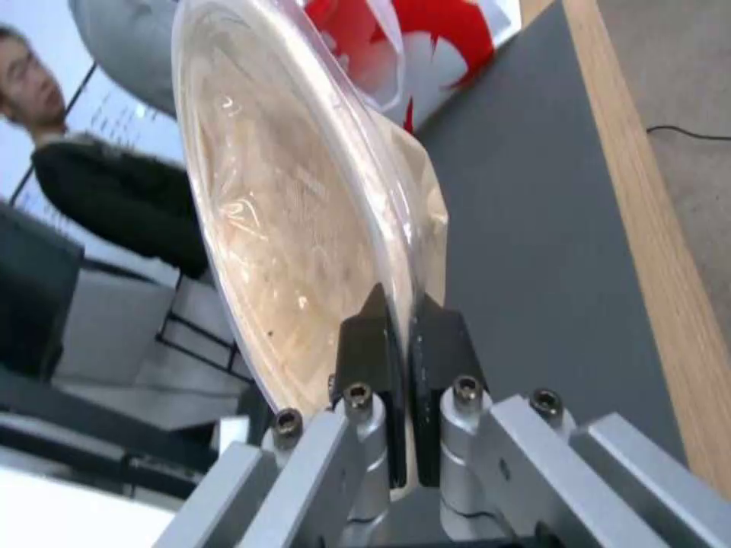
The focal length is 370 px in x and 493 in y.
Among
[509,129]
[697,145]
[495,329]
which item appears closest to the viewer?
[495,329]

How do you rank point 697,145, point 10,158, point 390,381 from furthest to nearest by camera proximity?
point 10,158 → point 697,145 → point 390,381

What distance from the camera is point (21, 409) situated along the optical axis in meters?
0.591

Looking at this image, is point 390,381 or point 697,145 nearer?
point 390,381

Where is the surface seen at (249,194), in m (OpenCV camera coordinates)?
(-0.062, -0.035, 0.193)

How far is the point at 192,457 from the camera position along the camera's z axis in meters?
0.735

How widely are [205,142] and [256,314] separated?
0.072 meters

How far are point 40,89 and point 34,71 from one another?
4.8 centimetres

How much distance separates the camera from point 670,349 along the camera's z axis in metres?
0.269

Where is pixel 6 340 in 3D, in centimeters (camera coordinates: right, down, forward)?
(-62.0, 7.3, 62.3)

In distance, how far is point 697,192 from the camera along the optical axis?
895 mm

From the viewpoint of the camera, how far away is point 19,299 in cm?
56.1

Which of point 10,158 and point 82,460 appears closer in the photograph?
point 82,460

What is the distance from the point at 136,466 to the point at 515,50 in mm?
911

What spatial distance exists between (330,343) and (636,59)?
140.1 centimetres

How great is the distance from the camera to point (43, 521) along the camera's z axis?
0.493m

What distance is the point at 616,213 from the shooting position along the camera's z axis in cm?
33.3

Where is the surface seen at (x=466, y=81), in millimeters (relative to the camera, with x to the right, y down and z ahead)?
(166, -252, 607)

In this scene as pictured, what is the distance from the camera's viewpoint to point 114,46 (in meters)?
1.022

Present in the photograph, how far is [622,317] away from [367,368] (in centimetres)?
29.2

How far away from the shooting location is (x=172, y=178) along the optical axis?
4.685ft

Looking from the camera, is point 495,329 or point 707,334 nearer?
point 707,334

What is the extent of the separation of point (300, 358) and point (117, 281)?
1.543m
